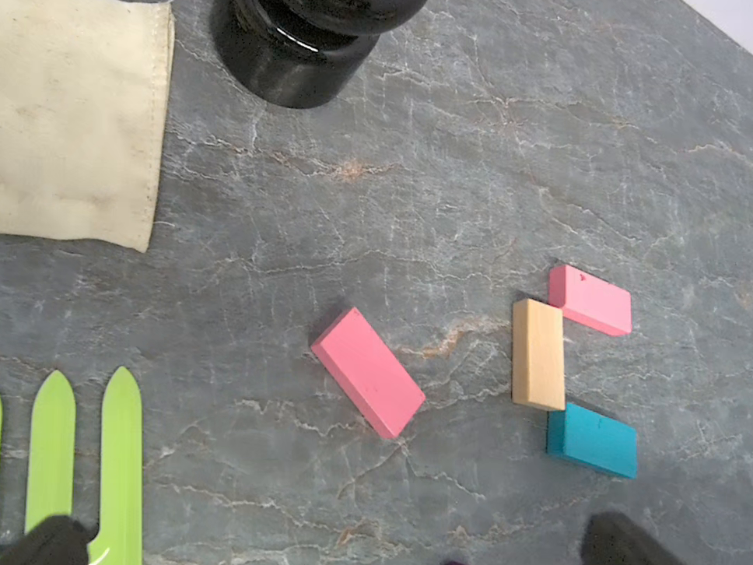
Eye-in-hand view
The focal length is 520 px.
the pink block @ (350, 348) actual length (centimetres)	6.1
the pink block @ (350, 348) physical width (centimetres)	3.1
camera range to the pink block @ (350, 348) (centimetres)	26.8
